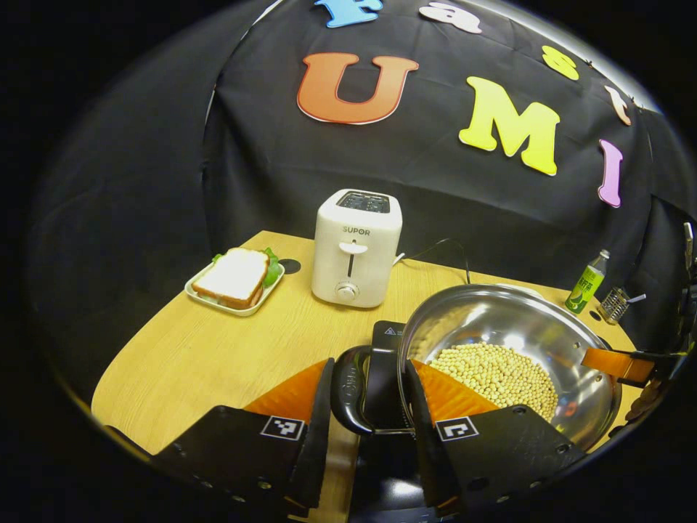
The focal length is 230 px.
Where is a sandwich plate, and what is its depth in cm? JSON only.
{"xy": [209, 302], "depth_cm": 25.9}
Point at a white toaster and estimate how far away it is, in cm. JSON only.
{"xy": [358, 227], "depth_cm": 28.5}
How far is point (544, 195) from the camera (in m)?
0.54
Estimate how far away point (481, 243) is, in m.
0.62
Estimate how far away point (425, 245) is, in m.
0.63
